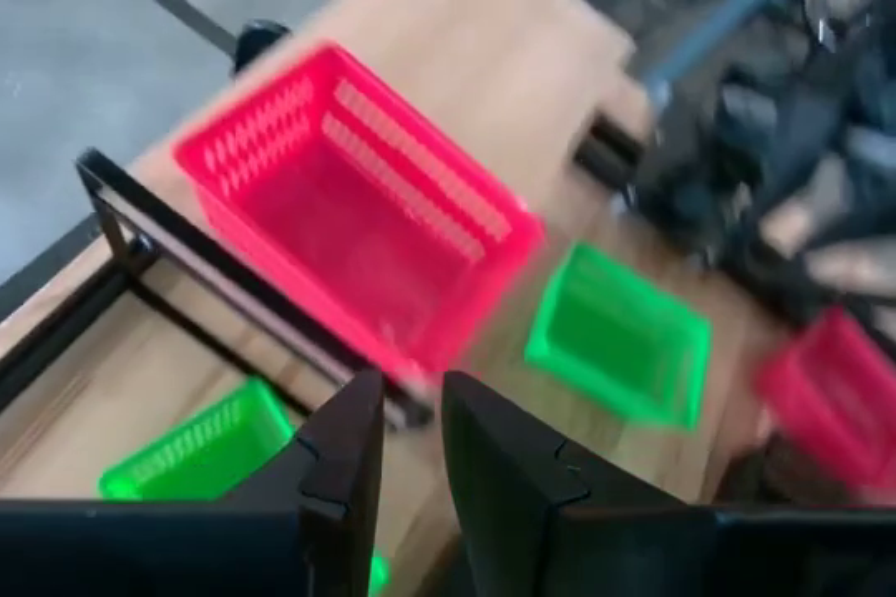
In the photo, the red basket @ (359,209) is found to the left of the gripper.
